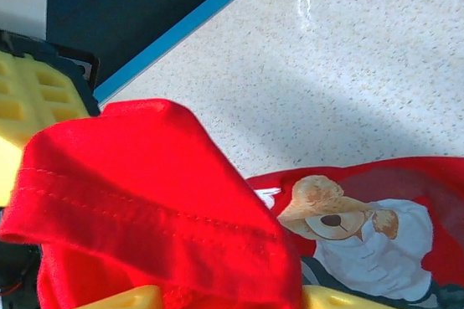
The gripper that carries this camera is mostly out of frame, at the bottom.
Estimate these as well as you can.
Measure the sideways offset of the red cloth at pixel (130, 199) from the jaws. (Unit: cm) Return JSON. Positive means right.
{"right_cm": -2.9}
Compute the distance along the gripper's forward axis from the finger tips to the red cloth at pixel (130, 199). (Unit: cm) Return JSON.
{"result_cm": 1.3}
